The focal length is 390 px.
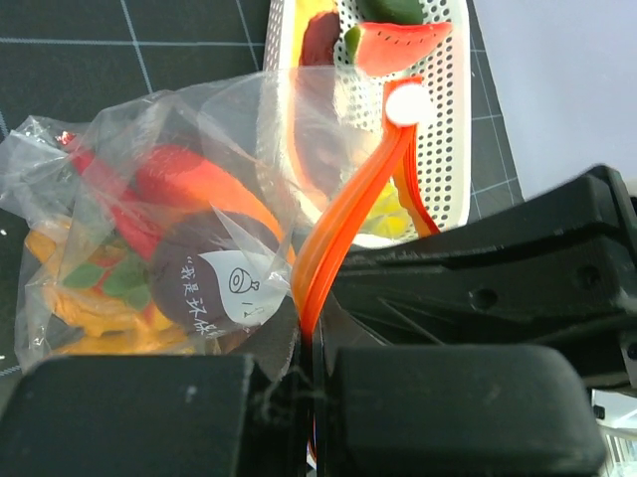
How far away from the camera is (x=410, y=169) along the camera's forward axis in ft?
0.467

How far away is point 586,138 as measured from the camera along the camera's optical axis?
2.011ft

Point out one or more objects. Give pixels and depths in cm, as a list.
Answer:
- bag (119, 150): 26.4 cm

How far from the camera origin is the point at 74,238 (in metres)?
0.251

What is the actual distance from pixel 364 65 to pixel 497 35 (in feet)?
1.293

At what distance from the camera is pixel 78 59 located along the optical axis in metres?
0.290

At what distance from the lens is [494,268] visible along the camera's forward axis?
0.143 m

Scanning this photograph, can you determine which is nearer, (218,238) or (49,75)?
(218,238)

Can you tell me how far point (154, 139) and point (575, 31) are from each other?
64.6 cm

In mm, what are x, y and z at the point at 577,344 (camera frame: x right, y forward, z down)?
(89, 133, 36)

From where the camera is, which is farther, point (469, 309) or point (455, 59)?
point (455, 59)

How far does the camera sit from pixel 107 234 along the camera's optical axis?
0.250 m

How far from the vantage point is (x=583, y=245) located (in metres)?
0.124

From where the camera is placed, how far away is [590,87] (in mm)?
591

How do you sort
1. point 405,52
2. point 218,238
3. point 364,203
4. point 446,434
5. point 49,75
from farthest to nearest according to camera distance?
1. point 405,52
2. point 49,75
3. point 218,238
4. point 364,203
5. point 446,434

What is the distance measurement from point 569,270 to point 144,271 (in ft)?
0.752

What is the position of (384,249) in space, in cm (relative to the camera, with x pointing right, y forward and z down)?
(2.8, 16.9, 0.4)

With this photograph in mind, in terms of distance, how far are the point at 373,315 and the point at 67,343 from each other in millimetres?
205
